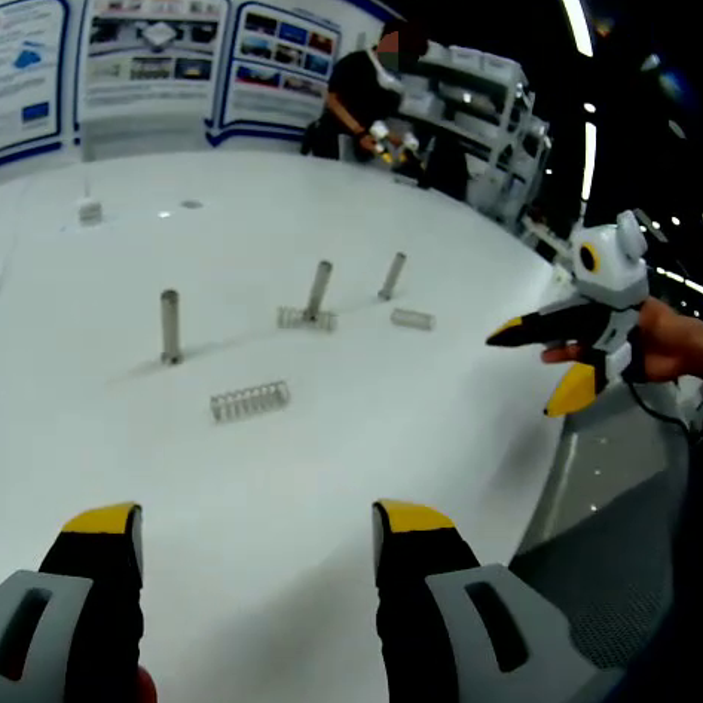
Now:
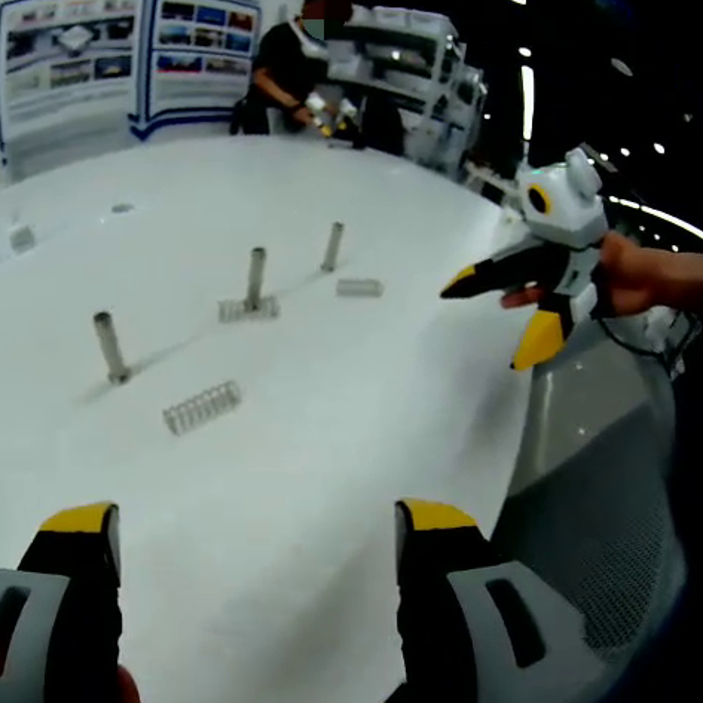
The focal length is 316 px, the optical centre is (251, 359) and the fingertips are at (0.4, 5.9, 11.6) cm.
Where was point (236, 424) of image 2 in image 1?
[281, 425]
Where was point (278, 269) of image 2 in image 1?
[339, 287]
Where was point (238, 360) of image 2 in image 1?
[291, 364]
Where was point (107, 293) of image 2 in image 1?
[169, 277]
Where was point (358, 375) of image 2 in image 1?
[402, 400]
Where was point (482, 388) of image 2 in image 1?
[514, 433]
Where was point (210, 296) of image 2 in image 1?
[270, 301]
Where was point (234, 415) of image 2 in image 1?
[280, 415]
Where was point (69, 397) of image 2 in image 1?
[117, 369]
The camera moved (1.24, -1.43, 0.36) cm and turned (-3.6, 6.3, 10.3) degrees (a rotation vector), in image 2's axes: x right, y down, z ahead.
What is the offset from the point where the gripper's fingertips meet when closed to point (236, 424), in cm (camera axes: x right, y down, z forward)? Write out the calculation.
Match in image 1: (281, 425)
Lens distortion: small
With the camera's turn undone = (281, 425) rotated by (3.6, -6.3, -10.3) degrees = (256, 401)
Parallax in y = 401 - 424 = -23 px
Pixels from centre = 401 - 359 = 42 px
Depth = (focal length * move down - pixels from centre * move ahead) / parallax = (316 * (-1.43) - 42 * 0.36) / (-23) = (-451.88 - 15.12) / (-23) = -467 / (-23) = 20.3 cm
Right of the camera = (x - centre x) * depth / focal length = (236 - 251) * 20.3 / 316 = -1.0 cm
Down from the camera = (y - centre y) * depth / focal length = (424 - 359) * 20.3 / 316 = 4.2 cm
Offset = (right, down, depth) - fingertips = (-1.0, 4.2, 20.3) - (0.4, 5.9, 11.6) = (-1.4, -1.7, 8.7) cm
Would the fingertips close on that exact spot? no
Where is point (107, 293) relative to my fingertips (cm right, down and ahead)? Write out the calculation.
Match in image 1: (169, 277)
Lens distortion: too large to triangulate
Depth ~ 28.3 cm
Right of the camera ~ -14.2 cm
Down from the camera ~ -6.5 cm
Offset = (right, down, depth) - fingertips = (-14.2, -6.5, 28.3) - (0.4, 5.9, 11.6) = (-14.6, -12.4, 16.7) cm
Would the fingertips close on that exact spot? no
